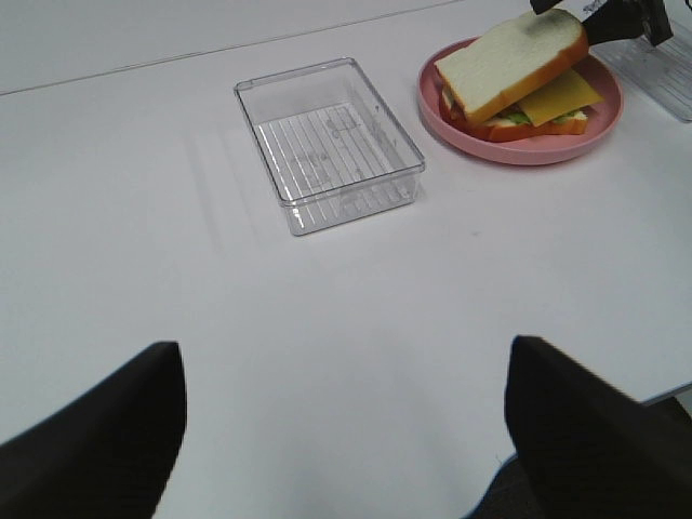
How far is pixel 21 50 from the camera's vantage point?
69.9 centimetres

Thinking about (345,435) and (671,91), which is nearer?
(345,435)

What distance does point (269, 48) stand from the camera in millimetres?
688

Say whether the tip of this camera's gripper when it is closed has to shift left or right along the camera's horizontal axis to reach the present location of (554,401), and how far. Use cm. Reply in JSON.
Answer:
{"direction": "right", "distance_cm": 3.8}

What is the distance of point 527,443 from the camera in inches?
4.35

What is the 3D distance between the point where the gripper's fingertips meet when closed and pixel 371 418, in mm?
262

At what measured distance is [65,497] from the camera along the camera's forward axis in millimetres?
71

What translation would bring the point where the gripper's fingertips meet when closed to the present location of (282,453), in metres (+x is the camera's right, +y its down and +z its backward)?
(-0.040, 0.111, -0.231)

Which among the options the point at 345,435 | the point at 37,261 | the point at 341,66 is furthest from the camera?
the point at 341,66

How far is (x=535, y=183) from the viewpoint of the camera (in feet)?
1.680

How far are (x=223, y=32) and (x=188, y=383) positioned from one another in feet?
1.650

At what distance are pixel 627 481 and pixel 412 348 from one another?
328 mm

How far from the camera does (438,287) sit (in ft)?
1.431

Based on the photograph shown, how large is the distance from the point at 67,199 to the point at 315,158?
9.50 inches

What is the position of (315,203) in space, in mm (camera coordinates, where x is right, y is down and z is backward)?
(-25, -27, -455)

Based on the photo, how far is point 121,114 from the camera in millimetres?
603

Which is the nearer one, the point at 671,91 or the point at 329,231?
the point at 329,231

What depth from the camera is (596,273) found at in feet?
1.447

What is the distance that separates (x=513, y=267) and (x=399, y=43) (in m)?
0.369

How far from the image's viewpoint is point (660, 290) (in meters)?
0.428

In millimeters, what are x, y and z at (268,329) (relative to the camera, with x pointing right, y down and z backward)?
(-59, 73, -415)

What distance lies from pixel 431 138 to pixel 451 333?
233 mm

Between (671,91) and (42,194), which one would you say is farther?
(671,91)

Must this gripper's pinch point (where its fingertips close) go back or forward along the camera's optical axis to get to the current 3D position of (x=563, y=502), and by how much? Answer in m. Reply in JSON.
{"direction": "back", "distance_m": 0.025}

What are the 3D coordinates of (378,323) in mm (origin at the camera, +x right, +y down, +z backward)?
(27, 68, -415)

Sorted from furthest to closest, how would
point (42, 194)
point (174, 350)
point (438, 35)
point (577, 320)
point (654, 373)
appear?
point (438, 35)
point (42, 194)
point (577, 320)
point (654, 373)
point (174, 350)

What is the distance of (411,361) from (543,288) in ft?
0.421
